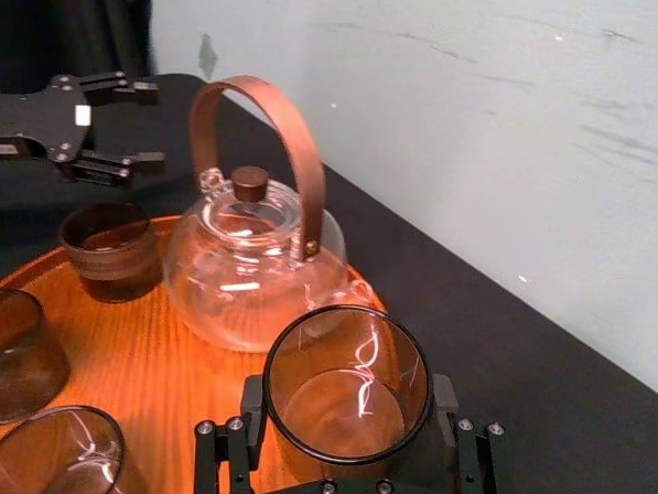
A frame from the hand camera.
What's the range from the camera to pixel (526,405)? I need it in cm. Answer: 31.2
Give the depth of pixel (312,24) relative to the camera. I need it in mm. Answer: 501
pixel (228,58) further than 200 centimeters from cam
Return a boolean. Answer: False
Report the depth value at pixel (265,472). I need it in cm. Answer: 26.2
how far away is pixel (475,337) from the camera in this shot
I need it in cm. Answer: 36.0
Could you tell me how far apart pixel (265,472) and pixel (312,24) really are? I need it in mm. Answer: 460
